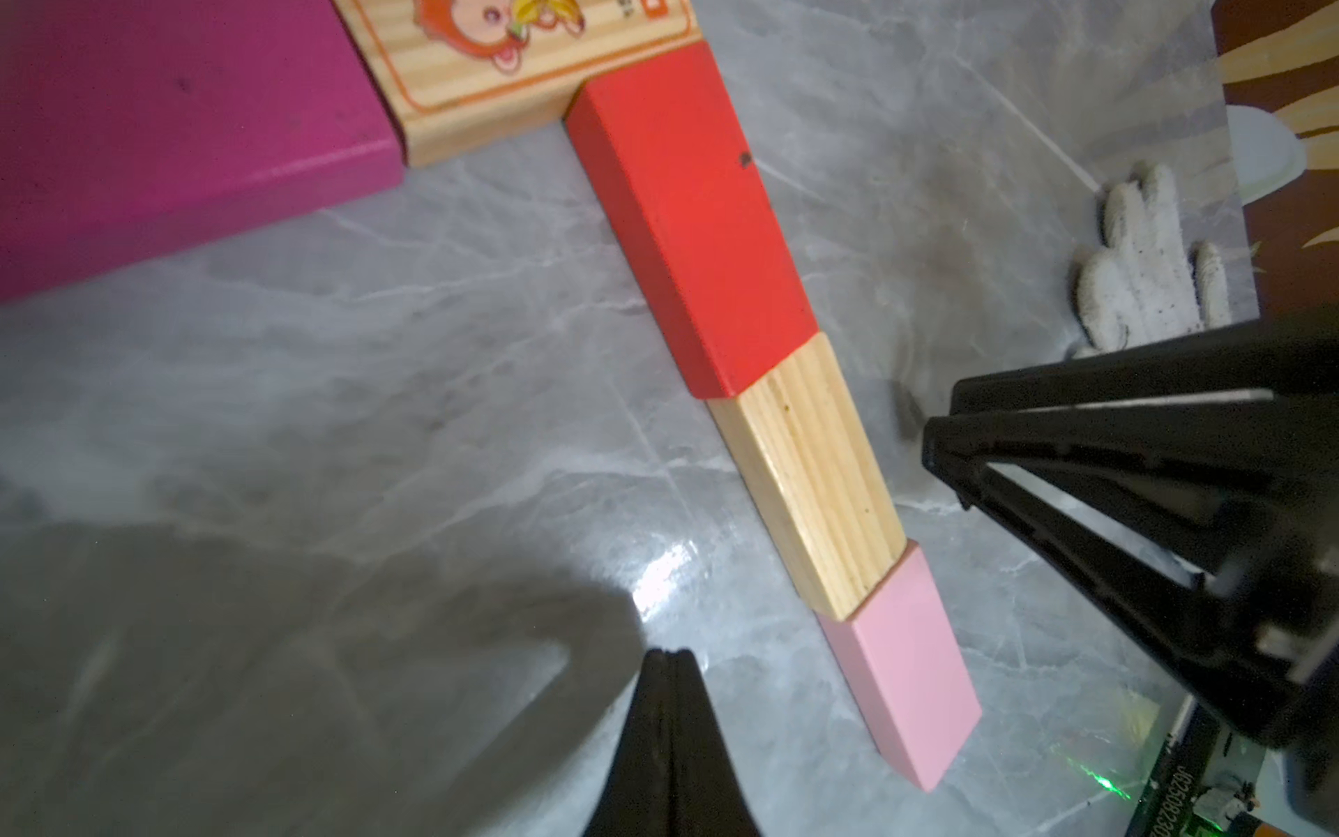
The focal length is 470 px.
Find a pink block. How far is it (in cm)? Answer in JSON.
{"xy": [895, 646], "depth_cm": 12.1}
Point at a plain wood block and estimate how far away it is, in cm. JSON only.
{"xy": [792, 431], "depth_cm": 10.5}
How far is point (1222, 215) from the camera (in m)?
0.262
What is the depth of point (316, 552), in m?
0.077
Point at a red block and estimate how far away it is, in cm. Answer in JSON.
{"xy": [653, 123], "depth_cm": 8.8}
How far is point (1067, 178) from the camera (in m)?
0.185
